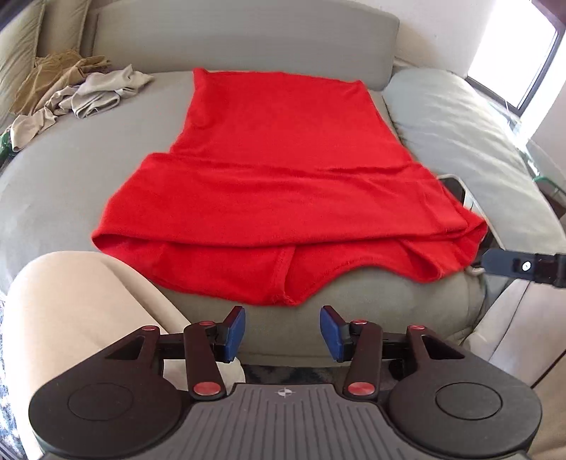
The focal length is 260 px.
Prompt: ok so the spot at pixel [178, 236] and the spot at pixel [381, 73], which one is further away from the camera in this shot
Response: spot at pixel [381, 73]

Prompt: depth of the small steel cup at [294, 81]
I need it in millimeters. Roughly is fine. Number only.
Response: no small steel cup visible

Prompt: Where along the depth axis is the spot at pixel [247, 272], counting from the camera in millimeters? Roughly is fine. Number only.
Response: 202

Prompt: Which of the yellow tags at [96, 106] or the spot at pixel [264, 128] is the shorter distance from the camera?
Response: not in frame

